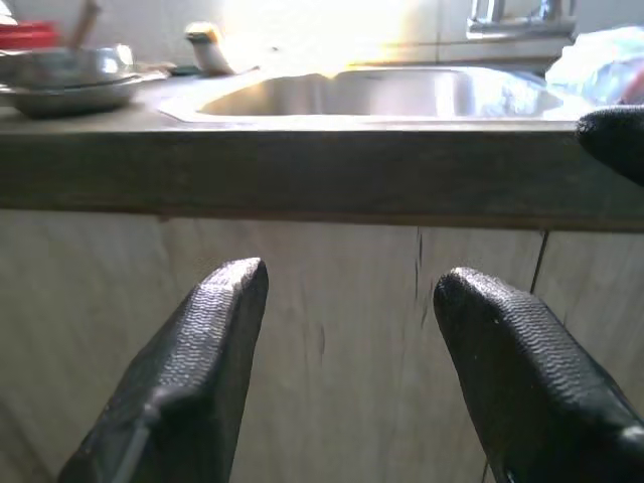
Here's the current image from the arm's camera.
What's the camera's distance to the point at (455, 18)?
A: 1.562 meters
B: 3.280 meters
C: 0.744 meters
=> C
The point at (213, 146) is it farther from camera than the point at (377, 406)?
A: Yes
B: No
=> B
Please estimate how far the point at (213, 146) lies from the point at (483, 246).
A: 0.257 meters
B: 0.505 meters
=> A
Say which is nearer to the lens: the point at (28, 437) or the point at (408, 201).
A: the point at (28, 437)
B: the point at (408, 201)
=> B
